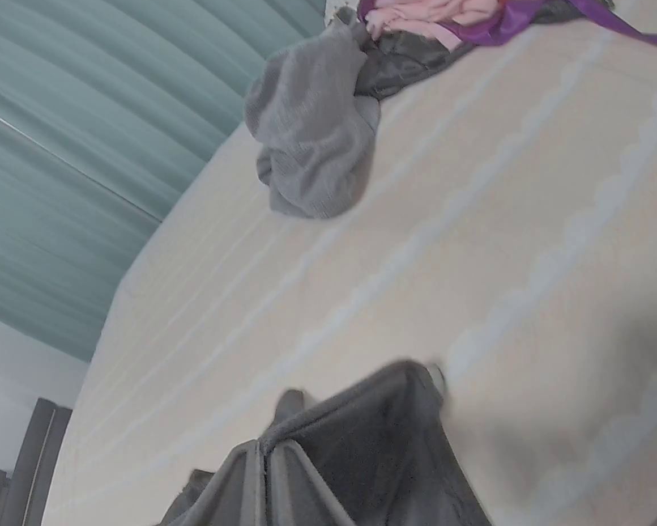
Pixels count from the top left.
In this picture, how far from the camera is the spot at column 33, row 119? approximately 97cm
Please tell me the depth of the spot at column 255, row 359 as seen from the camera. approximately 24cm
The spot at column 455, row 190 is how far from the camera? approximately 20cm
I'd like the distance from the camera to the spot at column 331, row 77. approximately 29cm
Let me check the distance from the spot at column 33, row 119 to the spot at column 419, row 246. approximately 190cm
How far does the spot at column 408, row 190 sit from the spot at column 513, row 156? approximately 8cm
How far from the spot at column 331, row 77 is the spot at column 255, row 359? approximately 29cm
Looking at this photo, what's the depth of the spot at column 408, row 190? approximately 23cm
